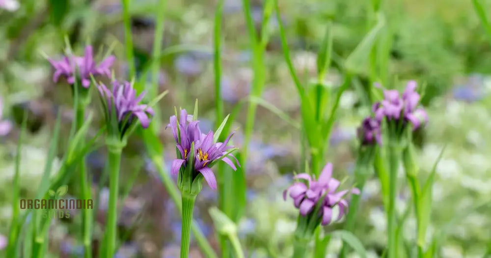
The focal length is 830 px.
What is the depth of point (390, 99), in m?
0.640
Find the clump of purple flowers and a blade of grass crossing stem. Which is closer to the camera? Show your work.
Clump of purple flowers: pixel (200, 149), depth ≈ 51.9 cm
Blade of grass crossing stem: pixel (426, 203), depth ≈ 65.9 cm
Depths: 51.9 < 65.9
Closer: clump of purple flowers
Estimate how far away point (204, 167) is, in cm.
51.5
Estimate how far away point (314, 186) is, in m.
0.588
